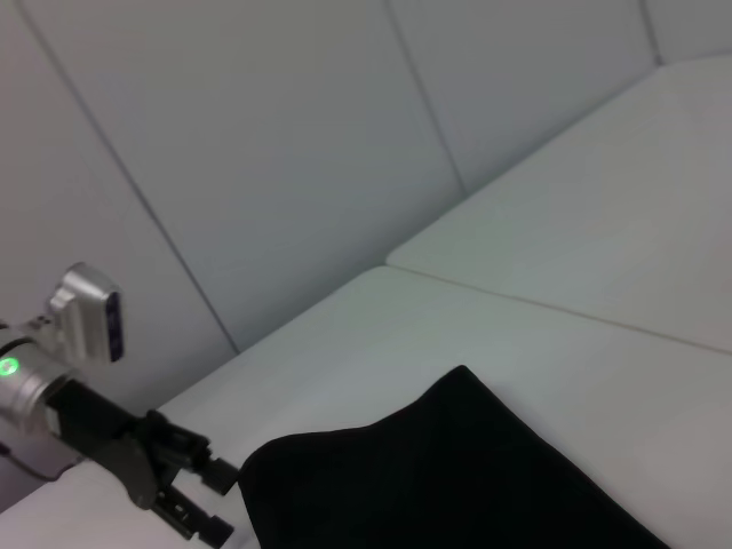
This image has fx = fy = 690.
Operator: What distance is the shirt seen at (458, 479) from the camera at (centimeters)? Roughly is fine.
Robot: Estimated at 48 cm.
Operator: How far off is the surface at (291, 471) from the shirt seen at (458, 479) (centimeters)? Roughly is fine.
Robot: 15 cm or so.
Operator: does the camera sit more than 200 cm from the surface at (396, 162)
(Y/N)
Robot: N
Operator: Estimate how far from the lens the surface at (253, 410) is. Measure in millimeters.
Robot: 703 mm from the camera.
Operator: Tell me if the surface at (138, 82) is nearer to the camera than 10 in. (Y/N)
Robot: N
